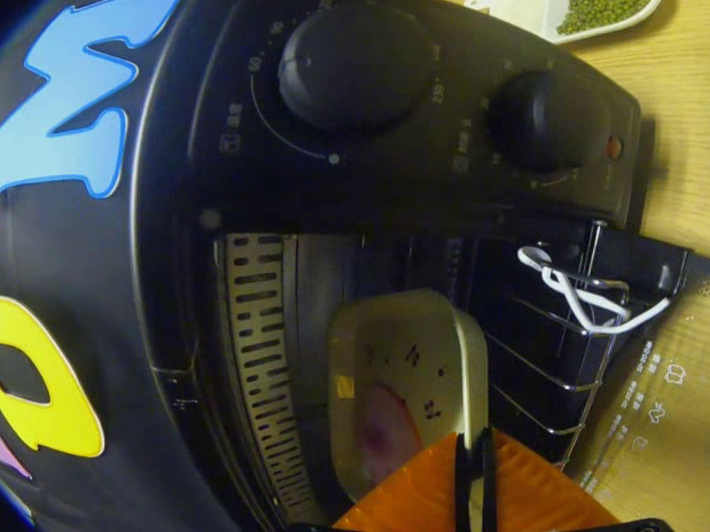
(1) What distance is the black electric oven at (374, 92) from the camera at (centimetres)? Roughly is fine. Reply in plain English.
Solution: Seen from the camera, the black electric oven at (374, 92) lies at a depth of 8 centimeters.
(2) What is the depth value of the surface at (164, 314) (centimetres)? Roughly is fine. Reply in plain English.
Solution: The scene depth at the surface at (164, 314) is 9 centimeters.
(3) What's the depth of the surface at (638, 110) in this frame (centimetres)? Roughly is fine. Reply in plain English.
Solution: In camera coordinates, the surface at (638, 110) has a depth of 11 centimeters.
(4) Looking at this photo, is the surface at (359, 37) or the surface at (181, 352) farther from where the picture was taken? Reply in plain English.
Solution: Checking the surface at (359, 37) against the surface at (181, 352), the farther from the camera turns out to be the surface at (181, 352).
